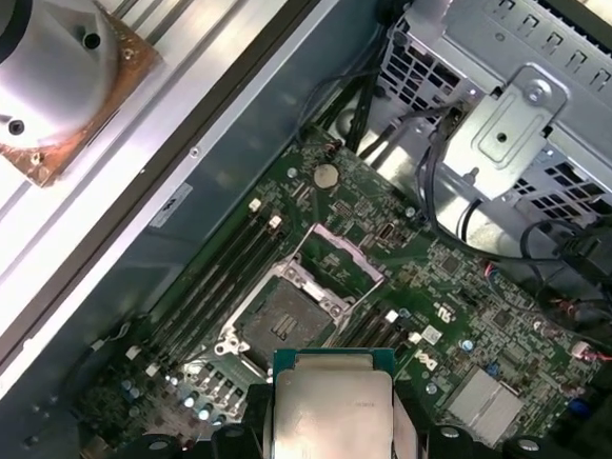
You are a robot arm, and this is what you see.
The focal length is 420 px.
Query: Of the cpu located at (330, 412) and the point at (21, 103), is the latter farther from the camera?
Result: yes
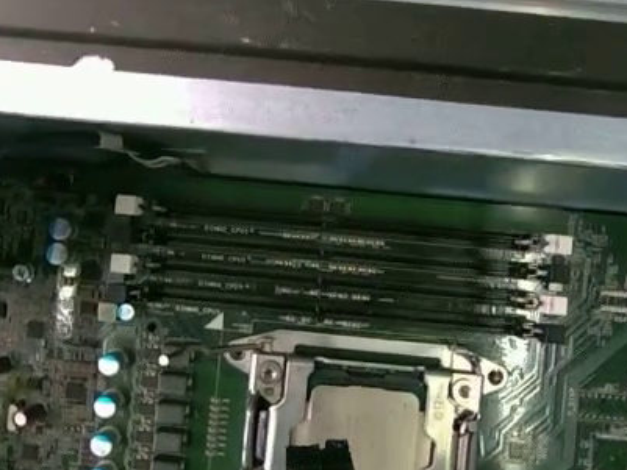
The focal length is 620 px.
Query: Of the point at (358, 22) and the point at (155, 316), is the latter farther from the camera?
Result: yes
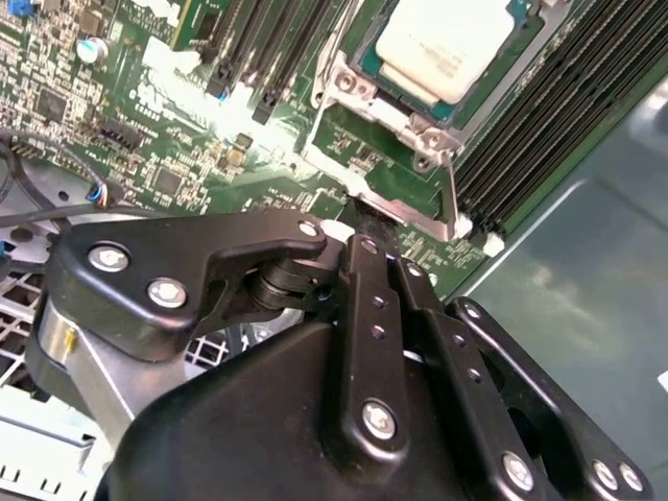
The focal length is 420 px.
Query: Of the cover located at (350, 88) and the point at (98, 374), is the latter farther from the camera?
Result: no
